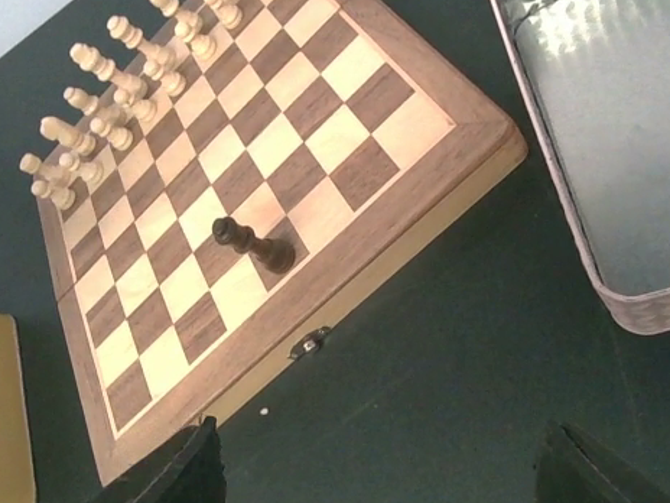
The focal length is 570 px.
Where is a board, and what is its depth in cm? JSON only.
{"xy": [328, 132], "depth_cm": 30.3}
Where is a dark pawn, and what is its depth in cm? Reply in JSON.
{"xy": [273, 252], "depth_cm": 27.7}
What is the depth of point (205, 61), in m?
0.38
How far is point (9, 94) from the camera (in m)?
0.61
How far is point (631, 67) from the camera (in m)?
0.25
